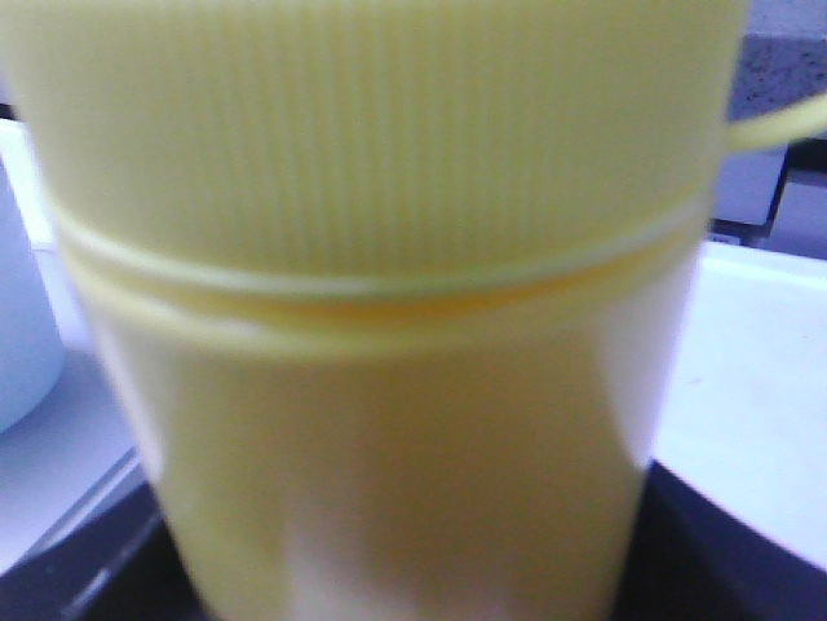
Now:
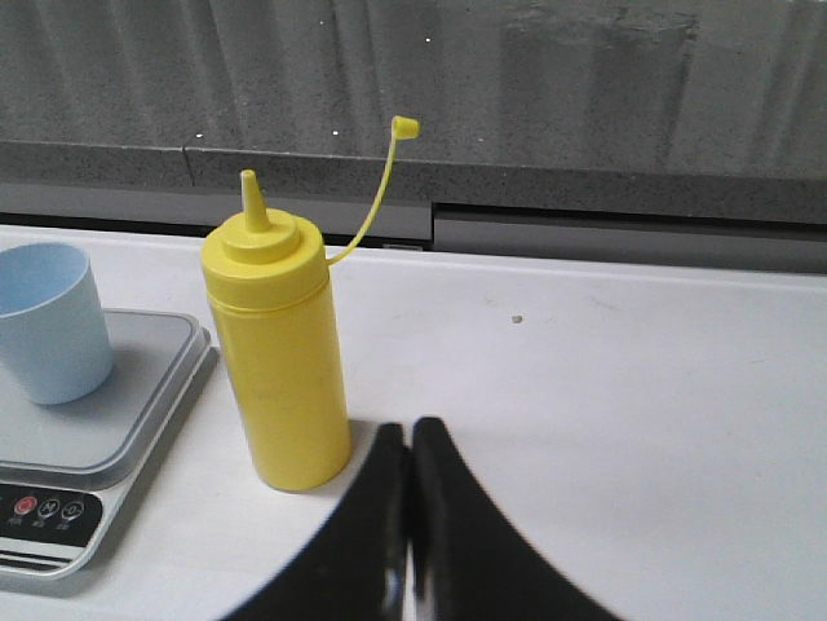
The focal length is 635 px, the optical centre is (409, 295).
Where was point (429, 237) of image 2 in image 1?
[762, 220]
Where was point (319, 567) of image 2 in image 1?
on the gripper
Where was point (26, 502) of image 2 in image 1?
out of view
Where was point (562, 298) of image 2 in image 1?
out of view
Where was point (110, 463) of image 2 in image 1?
out of view
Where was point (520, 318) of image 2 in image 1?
out of view
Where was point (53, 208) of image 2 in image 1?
hidden
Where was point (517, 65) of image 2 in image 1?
out of view
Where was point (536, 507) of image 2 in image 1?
out of view
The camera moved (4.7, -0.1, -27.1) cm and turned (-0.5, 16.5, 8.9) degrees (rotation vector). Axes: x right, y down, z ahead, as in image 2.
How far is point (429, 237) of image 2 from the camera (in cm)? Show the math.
Same point in image 1: (762, 220)
Lens distortion: small
Without the rotation = (762, 220) rotated by (0.5, -16.5, -8.9) degrees = (537, 187)
Parallax in x = 537 − 429 = 108 px
Pixels from centre = 537 − 409 = 128 px
Depth = (focal length × move right − pixels from centre × move ahead) ÷ parallax = (635 × 4.7 − 128 × (-27.1)) ÷ 108 = (2984.5 − (-3468.8)) ÷ 108 = 6453.3 ÷ 108 = 59.8 cm
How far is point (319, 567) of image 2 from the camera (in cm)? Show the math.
Same point in image 1: it moves with the camera, so can't triangulate
Estimated depth ≈ 7.0 cm
